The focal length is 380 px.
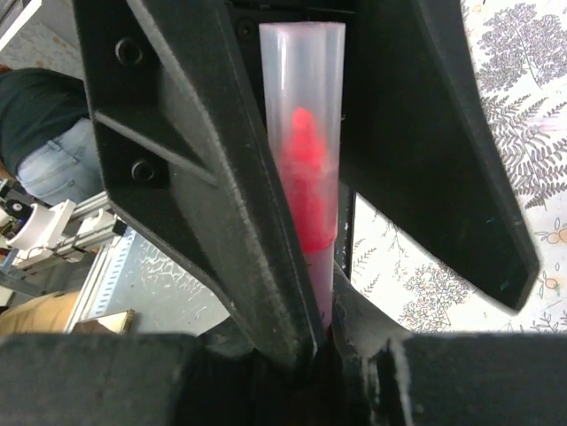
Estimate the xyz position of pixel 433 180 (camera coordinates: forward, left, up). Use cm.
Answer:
(9.5, -3.8, 0.8)

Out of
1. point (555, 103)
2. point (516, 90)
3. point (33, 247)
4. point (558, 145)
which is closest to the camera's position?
point (558, 145)

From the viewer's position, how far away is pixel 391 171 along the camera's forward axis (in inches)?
4.35

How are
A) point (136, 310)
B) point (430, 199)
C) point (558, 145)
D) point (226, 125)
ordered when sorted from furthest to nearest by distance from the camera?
point (136, 310), point (558, 145), point (430, 199), point (226, 125)

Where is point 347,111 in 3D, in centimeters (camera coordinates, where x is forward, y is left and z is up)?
(12.5, -2.1, 3.3)

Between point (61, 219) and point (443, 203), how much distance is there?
102.8 centimetres

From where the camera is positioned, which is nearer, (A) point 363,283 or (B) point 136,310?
(A) point 363,283

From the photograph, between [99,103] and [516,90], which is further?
[516,90]

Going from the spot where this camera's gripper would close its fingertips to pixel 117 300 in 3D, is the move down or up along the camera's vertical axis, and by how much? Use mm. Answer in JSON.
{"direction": "down", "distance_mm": 128}

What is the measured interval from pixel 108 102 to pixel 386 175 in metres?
0.077

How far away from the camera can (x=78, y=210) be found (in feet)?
3.135

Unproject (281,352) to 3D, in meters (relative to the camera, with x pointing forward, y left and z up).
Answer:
(0.070, 0.000, -0.026)

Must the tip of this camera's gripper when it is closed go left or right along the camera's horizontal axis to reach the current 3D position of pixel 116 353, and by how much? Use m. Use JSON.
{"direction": "left", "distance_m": 0.025}

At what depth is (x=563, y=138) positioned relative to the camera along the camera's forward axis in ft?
1.082

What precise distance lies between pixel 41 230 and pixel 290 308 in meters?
1.021

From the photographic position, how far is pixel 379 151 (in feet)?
0.373

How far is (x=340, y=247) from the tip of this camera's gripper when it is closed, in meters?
0.285

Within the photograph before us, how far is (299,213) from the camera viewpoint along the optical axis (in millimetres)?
80

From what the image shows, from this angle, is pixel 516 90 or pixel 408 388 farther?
pixel 516 90

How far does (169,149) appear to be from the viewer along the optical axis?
78 mm

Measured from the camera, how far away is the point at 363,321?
0.274ft

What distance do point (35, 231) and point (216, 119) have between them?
39.97 inches

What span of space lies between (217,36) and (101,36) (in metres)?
0.040

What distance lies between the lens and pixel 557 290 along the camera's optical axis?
0.899ft

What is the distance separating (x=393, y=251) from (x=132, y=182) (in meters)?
0.318

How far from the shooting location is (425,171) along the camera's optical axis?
9.7 centimetres

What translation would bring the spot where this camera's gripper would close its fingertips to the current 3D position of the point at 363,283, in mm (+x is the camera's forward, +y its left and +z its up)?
(235, -71, -52)
